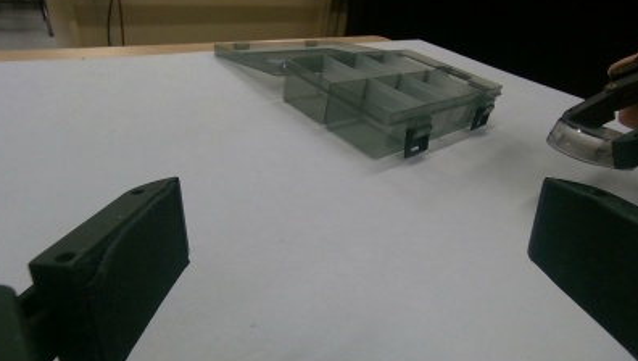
depth of pixel column 300, row 336:
5.7 in
depth of pixel column 321, row 34:
72.5 in
depth of pixel column 587, row 136:
9.0 in
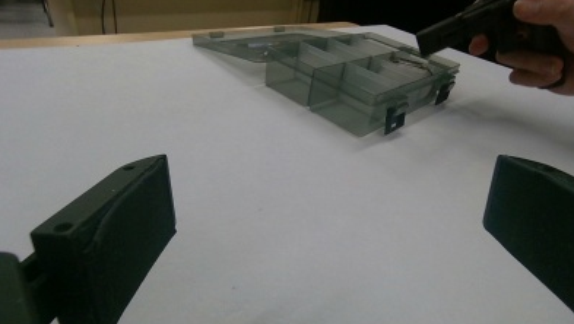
depth of pixel column 422, row 75:
12.3 in
depth of pixel column 241, row 260:
6.2 in
depth of pixel column 62, row 105:
9.8 in
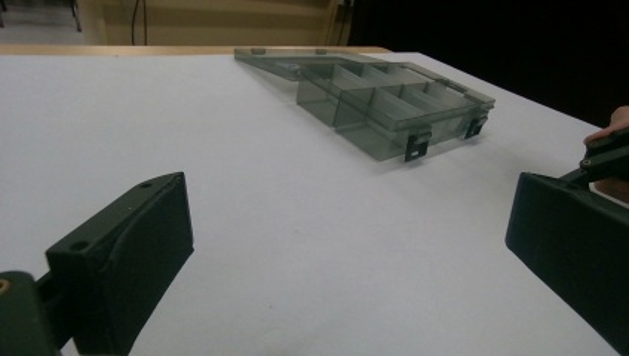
depth of pixel column 623, row 120:
10.8 in
depth of pixel column 364, row 316:
6.2 in
depth of pixel column 52, row 37:
83.2 in
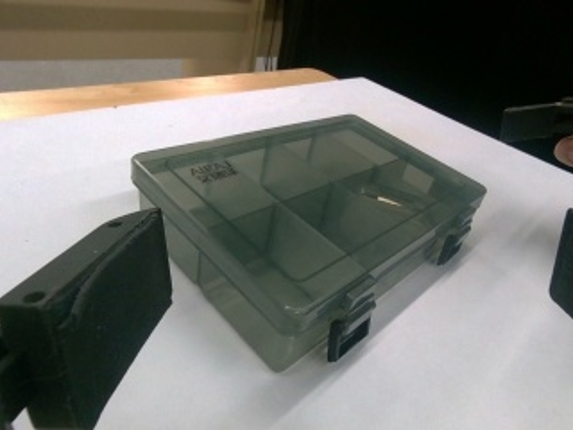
depth of pixel column 478, row 151:
17.3 in
depth of pixel column 119, row 31:
54.0 in
depth of pixel column 15, row 276:
7.6 in
